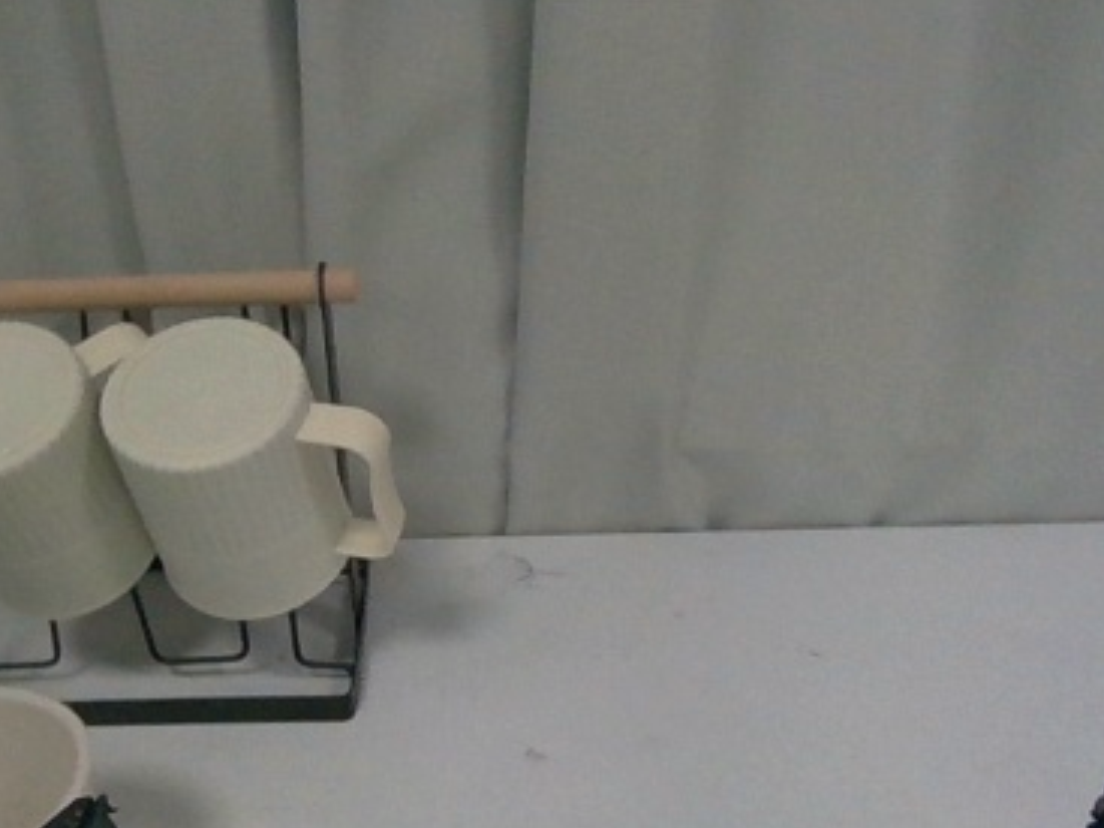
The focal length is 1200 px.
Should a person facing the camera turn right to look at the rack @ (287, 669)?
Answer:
yes
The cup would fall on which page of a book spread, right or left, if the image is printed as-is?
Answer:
left
